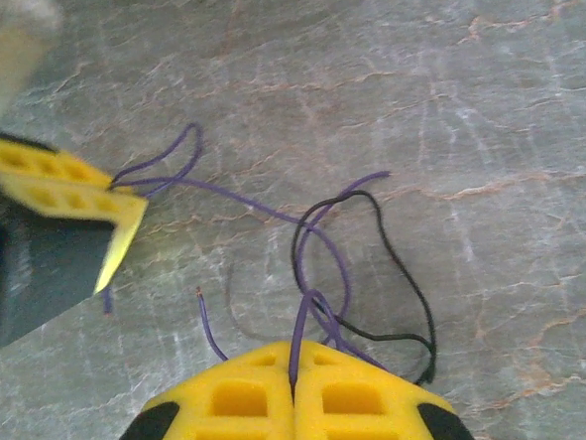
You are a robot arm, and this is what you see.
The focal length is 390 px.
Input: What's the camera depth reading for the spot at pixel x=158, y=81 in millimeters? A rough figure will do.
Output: 185 mm
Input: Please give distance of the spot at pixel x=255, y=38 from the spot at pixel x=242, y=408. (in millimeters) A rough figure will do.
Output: 158 mm
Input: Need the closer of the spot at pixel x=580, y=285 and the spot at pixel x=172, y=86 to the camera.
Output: the spot at pixel x=580, y=285
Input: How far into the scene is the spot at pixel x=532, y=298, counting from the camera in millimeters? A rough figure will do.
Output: 140 mm
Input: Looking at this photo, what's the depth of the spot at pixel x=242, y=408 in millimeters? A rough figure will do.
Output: 74 mm
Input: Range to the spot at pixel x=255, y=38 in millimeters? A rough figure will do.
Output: 177 mm
